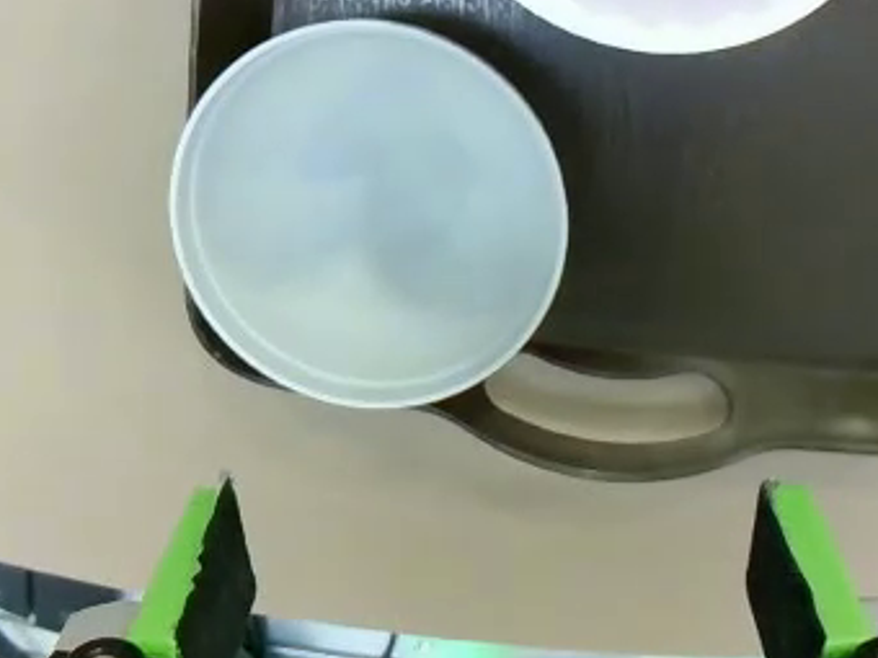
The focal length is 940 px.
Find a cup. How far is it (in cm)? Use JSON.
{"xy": [367, 210], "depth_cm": 31.2}
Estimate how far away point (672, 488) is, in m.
0.342
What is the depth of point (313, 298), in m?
0.292
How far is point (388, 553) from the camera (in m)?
0.358
